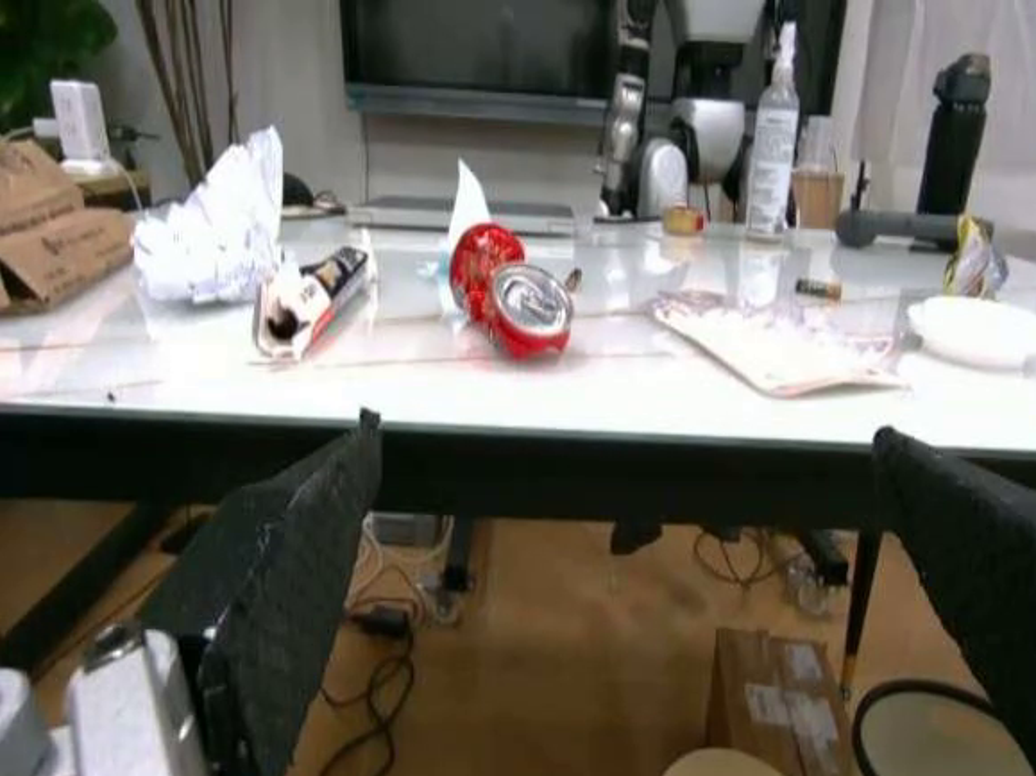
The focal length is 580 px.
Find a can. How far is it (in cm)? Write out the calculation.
Location: (528, 303)
Edge pixels: (487, 310), (571, 310)
Size in the image = 571 - 487 = 84 px
True size ≈ 5.2 cm
Depth = focal length * true size / size in the image = 580 * 5.2 / 84 = 35.9 cm
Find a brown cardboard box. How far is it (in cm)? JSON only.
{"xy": [775, 710], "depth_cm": 96.8}
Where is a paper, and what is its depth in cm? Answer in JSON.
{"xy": [215, 249], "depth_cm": 42.1}
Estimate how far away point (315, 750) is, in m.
1.127
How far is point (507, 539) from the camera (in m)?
1.744
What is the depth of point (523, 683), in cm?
129.3
